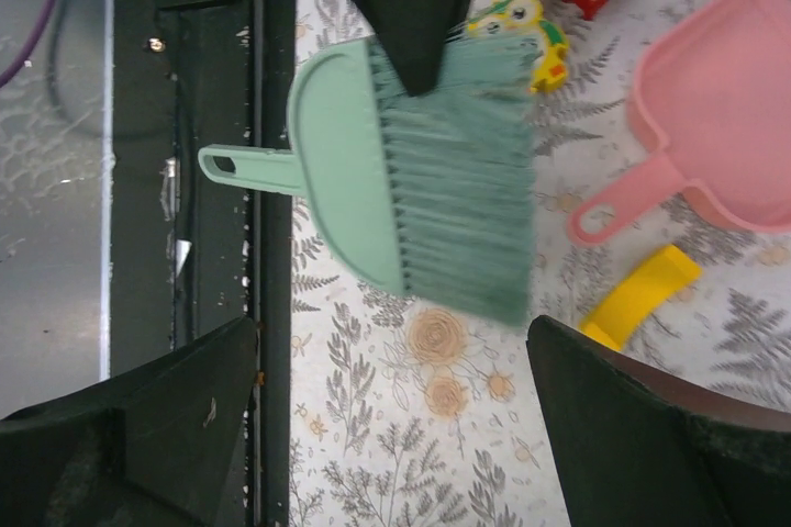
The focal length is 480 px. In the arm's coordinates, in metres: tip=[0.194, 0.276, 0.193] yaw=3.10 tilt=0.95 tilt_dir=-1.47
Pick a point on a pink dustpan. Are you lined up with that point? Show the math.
Pink dustpan: pixel (741, 109)
Going straight down, the gripper lands at: (445, 310)
Offset right in the picture ~ 0.191 m
Offset up in the picture ~ 0.129 m
Picture right, in the arm's axes = (cos(yaw), sin(yaw)) = (cos(3.10), sin(3.10)) = (-0.999, 0.042)
Picture up, in the arm's axes = (-sin(yaw), cos(yaw)) = (-0.042, -0.999)
Move = offset right * picture right + offset up * picture up = 0.191 * (-0.999, 0.042) + 0.129 * (-0.042, -0.999) = (-0.196, -0.121) m
Goal = tip + move = (0.194, 0.276) + (-0.196, -0.121) = (-0.002, 0.155) m
Distance to move = sqrt((-0.196)**2 + (-0.121)**2) = 0.230 m
Lined up (within 0.02 m)? 0.230 >= 0.02, so no
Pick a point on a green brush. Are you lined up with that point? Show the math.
Green brush: pixel (408, 167)
Going straight down, the gripper lands at: (445, 310)
Offset right in the picture ~ -0.002 m
Offset up in the picture ~ 0.062 m
Picture right, in the arm's axes = (cos(yaw), sin(yaw)) = (cos(3.10), sin(3.10)) = (-0.999, 0.042)
Picture up, in the arm's axes = (-sin(yaw), cos(yaw)) = (-0.042, -0.999)
Move = offset right * picture right + offset up * picture up = -0.002 * (-0.999, 0.042) + 0.062 * (-0.042, -0.999) = (-0.001, -0.062) m
Goal = tip + move = (0.194, 0.276) + (-0.001, -0.062) = (0.193, 0.214) m
Distance to move = sqrt((-0.001)**2 + (-0.062)**2) = 0.062 m
Lined up (within 0.02 m)? 0.062 >= 0.02, so no
